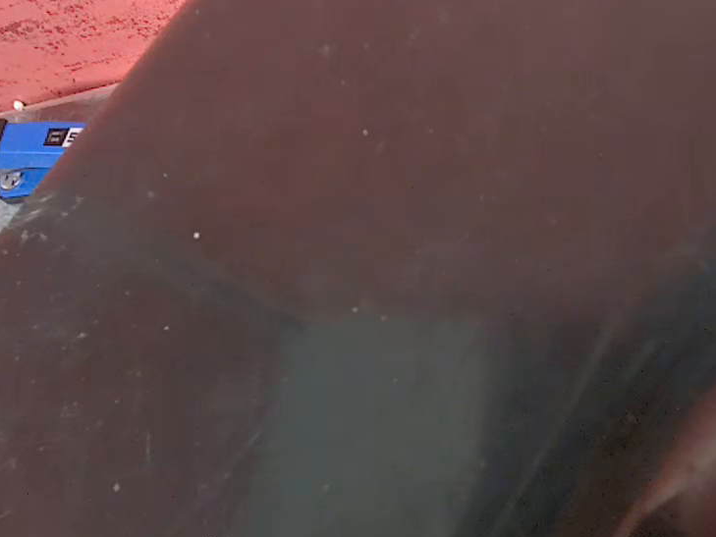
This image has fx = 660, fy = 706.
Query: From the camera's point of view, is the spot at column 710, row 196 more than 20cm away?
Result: No
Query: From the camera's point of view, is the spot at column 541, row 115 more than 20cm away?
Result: No
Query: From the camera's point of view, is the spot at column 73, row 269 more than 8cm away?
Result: Yes
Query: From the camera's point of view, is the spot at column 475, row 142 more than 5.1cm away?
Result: Yes
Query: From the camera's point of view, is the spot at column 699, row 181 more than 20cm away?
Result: No
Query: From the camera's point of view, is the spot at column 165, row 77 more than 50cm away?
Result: No
